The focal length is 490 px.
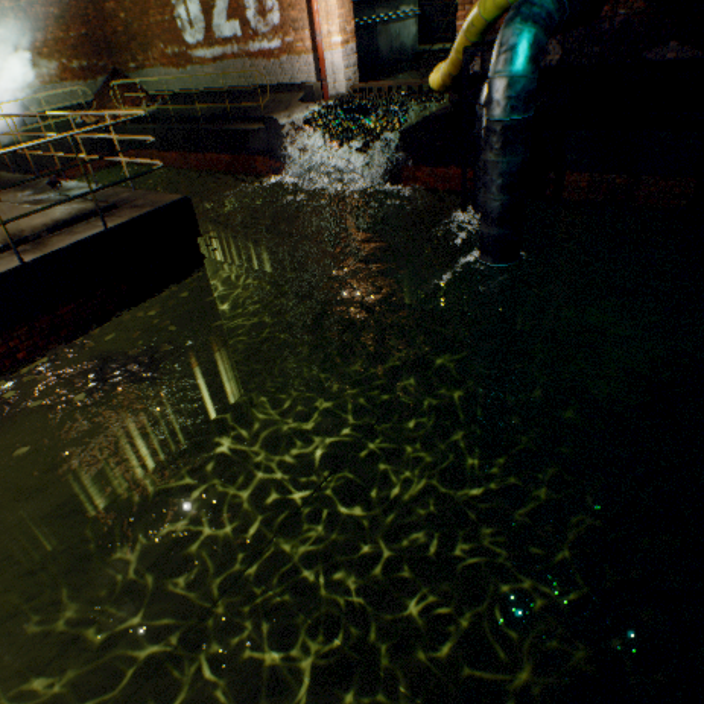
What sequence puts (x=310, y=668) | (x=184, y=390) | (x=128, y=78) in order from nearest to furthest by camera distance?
1. (x=310, y=668)
2. (x=184, y=390)
3. (x=128, y=78)

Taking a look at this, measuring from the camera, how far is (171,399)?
8.78m

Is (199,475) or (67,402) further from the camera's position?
(199,475)

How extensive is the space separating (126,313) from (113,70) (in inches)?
598

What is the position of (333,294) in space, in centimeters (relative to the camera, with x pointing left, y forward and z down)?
(56, 1386, -166)

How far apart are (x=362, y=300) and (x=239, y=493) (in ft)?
20.9

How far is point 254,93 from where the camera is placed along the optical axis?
14.6 m

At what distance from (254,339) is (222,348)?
417cm

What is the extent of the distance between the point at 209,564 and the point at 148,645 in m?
1.37

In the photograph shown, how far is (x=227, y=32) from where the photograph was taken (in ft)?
46.4

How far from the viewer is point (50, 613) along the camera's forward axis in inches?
283

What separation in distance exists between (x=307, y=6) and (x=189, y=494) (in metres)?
12.1

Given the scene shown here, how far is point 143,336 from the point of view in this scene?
798cm

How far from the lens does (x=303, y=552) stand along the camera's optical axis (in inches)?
325

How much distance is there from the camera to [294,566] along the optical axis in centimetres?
805

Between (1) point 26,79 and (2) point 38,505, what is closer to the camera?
(2) point 38,505

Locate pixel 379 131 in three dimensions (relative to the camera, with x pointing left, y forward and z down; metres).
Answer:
(-0.63, 11.72, -5.32)

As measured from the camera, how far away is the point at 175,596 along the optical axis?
760 centimetres

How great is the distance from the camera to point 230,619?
7384 millimetres

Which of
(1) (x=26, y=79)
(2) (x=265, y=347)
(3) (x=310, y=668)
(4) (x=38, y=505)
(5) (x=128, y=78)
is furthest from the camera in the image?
(5) (x=128, y=78)

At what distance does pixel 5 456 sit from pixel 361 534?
18.5 ft

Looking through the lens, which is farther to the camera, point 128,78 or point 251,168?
point 128,78

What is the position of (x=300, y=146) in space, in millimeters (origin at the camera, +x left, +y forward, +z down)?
(1306, 11899, -5061)
